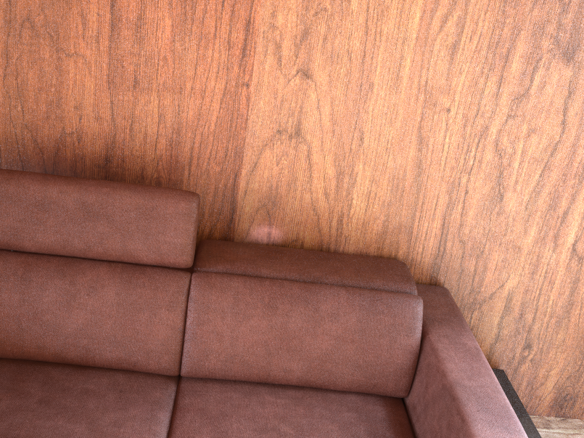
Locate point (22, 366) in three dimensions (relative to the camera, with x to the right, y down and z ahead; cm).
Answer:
(-70, 38, 165)

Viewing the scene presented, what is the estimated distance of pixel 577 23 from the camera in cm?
177

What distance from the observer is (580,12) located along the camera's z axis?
176cm

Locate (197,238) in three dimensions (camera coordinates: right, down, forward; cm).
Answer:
(-29, 6, 197)

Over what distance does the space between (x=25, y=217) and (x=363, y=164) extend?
95 cm

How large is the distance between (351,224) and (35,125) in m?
0.97

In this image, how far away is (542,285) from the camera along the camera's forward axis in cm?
209

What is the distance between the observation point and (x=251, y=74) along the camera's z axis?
1.79 metres

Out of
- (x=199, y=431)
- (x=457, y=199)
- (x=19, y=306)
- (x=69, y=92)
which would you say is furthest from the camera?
(x=457, y=199)

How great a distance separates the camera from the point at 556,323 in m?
2.15

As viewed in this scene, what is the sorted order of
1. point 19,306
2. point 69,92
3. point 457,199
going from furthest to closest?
point 457,199, point 69,92, point 19,306

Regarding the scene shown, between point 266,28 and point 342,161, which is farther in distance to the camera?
point 342,161

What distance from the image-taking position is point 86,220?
5.52ft

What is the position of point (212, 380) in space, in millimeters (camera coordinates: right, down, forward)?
(-213, 430, 1719)

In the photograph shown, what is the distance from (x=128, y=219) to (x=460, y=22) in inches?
41.0

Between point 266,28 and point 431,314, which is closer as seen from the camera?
point 266,28

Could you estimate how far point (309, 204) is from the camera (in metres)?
1.94

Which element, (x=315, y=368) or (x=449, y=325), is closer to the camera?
(x=315, y=368)

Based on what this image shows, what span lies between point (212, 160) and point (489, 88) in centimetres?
82

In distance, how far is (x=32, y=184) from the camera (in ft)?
5.47

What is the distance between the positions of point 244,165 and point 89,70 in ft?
1.66

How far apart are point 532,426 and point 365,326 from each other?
64 cm

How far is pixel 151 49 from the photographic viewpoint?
175cm
